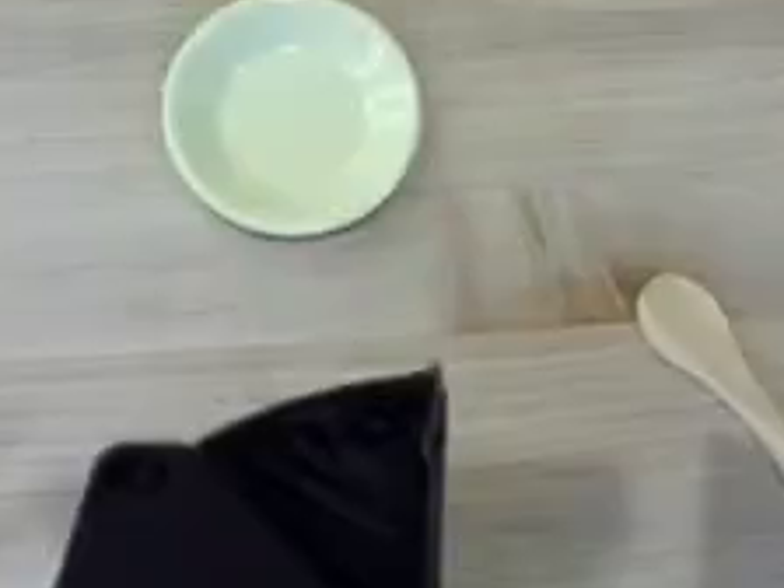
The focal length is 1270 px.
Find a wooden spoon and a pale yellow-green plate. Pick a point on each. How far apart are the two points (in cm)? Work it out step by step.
Wooden spoon: at (677, 313), depth: about 40.4 cm
Pale yellow-green plate: at (295, 103), depth: about 40.5 cm
Gap in the image plane: about 13.8 cm
Depth gap = 40.5 - 40.4 = 0.1 cm
Total distance = sqrt(gap in the image plane^2 + depth gap^2) = sqrt(13.8^2 + 0.1^2) = 13.8 cm
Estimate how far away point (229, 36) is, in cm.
40.2
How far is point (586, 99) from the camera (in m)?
0.420
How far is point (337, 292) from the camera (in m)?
0.399
